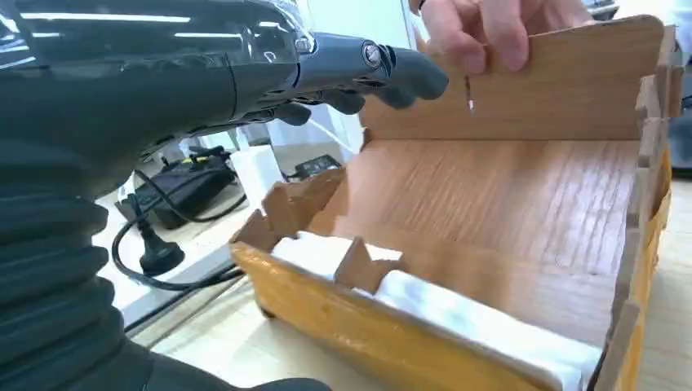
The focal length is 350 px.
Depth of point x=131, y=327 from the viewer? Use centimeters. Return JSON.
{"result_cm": 26.8}
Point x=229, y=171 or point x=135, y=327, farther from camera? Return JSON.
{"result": "point x=229, y=171"}
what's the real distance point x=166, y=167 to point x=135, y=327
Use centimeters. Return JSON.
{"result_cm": 39.3}
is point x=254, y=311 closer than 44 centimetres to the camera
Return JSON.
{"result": true}
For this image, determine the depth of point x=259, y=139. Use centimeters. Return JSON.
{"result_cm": 63.9}
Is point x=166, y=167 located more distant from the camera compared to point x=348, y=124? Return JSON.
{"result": true}
